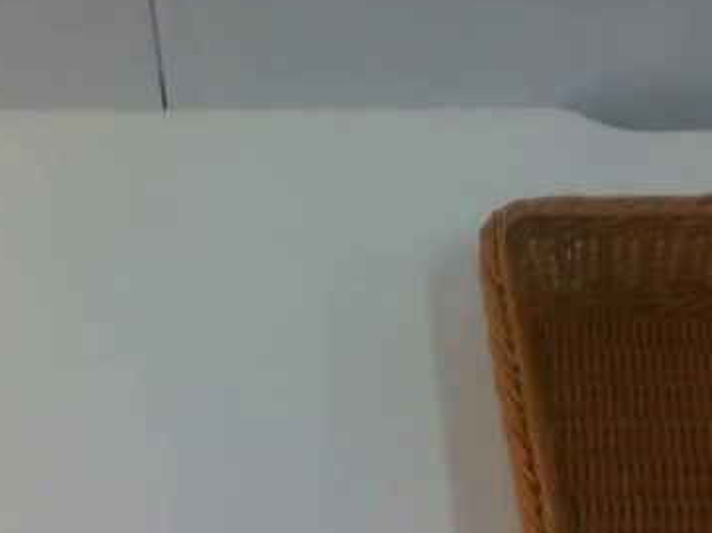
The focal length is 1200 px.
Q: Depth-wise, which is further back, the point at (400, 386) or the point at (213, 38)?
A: point at (213, 38)
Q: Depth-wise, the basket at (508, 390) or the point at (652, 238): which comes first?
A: basket at (508, 390)
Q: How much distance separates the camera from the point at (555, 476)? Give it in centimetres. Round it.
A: 59
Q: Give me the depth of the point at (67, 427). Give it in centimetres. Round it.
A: 62
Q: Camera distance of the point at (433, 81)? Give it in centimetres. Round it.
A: 81
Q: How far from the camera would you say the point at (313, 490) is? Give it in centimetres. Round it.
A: 60
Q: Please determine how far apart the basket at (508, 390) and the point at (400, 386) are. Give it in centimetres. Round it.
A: 9
